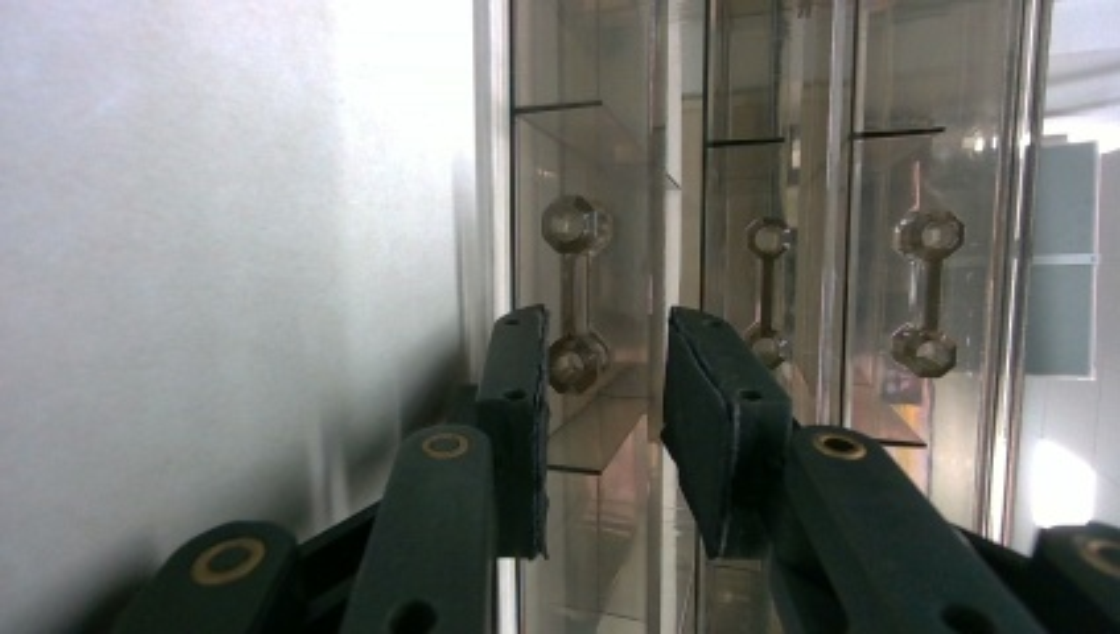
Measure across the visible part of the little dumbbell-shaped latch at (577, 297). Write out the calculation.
Actual span ≈ 3.1 cm
Endpoints: (577, 196), (577, 392)
Apparent span = 392 - 196 = 196 px
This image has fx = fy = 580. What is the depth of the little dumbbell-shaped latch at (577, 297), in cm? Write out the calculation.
Depth = focal length × actual span / apparent span = 580 × 3.1 / 196 = 9.2 cm
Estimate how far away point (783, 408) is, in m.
0.068
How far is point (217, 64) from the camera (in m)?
0.056
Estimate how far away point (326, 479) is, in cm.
7.1
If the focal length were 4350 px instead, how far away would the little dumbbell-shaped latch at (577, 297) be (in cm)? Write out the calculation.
Depth = focal length × actual span / apparent span = 4350 × 3.1 / 196 = 68.8 cm
